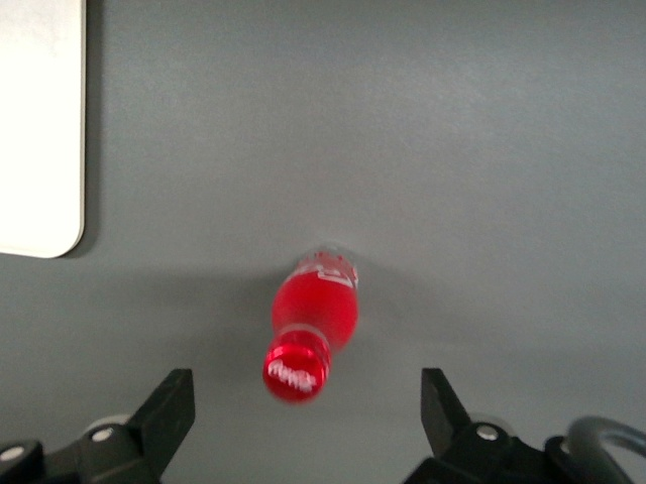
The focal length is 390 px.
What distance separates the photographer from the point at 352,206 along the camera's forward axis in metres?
0.322

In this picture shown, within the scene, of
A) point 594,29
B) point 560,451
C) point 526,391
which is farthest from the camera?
point 526,391

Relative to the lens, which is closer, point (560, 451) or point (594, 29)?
point (560, 451)

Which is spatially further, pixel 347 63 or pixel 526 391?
pixel 526 391

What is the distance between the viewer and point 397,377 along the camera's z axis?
1.112 ft

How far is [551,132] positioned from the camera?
1.005 ft

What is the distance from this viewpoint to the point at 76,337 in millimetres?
350

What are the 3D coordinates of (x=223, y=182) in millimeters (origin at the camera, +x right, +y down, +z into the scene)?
(-87, -51, 325)

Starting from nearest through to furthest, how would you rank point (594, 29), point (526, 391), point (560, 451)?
point (560, 451), point (594, 29), point (526, 391)

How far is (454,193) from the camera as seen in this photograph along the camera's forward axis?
316mm

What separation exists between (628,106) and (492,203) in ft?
0.414

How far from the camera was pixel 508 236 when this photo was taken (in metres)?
0.318

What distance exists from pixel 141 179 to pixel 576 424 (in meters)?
0.431

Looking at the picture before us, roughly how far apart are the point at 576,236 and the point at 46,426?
1.653ft

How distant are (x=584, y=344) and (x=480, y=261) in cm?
11.5

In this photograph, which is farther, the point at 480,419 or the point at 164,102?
the point at 480,419

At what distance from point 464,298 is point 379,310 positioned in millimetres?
73

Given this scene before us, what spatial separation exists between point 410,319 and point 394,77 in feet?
0.653

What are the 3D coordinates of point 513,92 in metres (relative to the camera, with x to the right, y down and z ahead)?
(0.146, -0.119, 0.304)

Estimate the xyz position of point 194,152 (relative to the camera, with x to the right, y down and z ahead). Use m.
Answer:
(-0.111, -0.075, 0.323)

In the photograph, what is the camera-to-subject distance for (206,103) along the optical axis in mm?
317

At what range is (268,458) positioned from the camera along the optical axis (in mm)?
356

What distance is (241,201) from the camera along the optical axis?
1.070 ft
